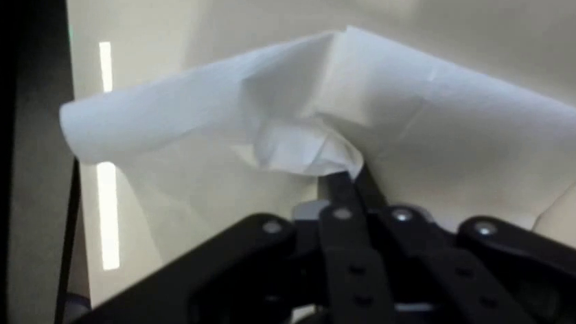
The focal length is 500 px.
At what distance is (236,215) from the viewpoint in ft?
0.604

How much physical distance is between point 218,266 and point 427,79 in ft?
0.280

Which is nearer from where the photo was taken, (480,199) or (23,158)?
(480,199)

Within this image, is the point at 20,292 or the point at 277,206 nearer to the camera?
the point at 277,206

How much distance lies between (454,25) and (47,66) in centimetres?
23.7

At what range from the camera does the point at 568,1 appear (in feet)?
0.443

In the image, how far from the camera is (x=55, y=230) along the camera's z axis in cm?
36.0

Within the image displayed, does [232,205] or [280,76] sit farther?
[232,205]

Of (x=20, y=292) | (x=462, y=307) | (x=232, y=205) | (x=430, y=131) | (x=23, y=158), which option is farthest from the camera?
(x=20, y=292)

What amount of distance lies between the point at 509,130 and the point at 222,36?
0.300 ft

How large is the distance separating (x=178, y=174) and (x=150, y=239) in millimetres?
47

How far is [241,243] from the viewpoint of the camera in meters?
0.114

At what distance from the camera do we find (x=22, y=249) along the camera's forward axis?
0.378 meters

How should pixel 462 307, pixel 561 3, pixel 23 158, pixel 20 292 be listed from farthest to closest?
pixel 20 292, pixel 23 158, pixel 561 3, pixel 462 307

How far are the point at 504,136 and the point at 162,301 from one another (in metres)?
0.115

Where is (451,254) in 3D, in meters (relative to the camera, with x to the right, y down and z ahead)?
(0.033, 0.019, 0.107)

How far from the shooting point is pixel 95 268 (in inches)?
8.79

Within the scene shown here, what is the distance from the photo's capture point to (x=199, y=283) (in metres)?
0.099

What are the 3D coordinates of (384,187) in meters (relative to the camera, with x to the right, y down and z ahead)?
(0.032, 0.009, 0.176)

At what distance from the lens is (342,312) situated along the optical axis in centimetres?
8.8

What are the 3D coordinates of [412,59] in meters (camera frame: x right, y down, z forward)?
(0.036, -0.030, 0.148)

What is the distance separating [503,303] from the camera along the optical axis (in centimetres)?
9.3

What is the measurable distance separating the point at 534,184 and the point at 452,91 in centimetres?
4.4
